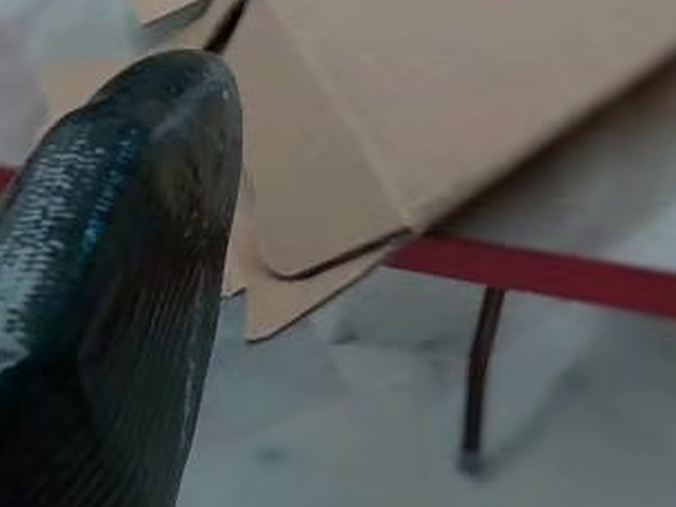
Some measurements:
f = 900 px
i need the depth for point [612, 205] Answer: Around 16.1 centimetres
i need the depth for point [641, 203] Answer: Around 15.7 centimetres
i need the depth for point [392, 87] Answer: Around 20.8 centimetres
